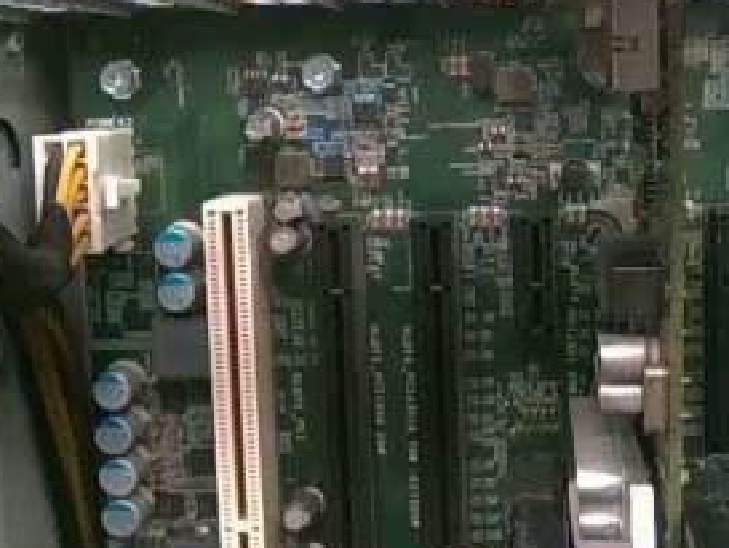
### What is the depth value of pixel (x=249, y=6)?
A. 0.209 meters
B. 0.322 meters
A

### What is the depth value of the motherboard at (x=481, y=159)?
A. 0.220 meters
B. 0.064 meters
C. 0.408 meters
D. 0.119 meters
A

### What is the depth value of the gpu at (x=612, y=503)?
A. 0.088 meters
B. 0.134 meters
B

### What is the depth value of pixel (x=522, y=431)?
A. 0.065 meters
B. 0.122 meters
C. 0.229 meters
C

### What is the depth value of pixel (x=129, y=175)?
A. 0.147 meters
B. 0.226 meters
B

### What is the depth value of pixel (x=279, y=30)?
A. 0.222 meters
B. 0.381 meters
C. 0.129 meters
A

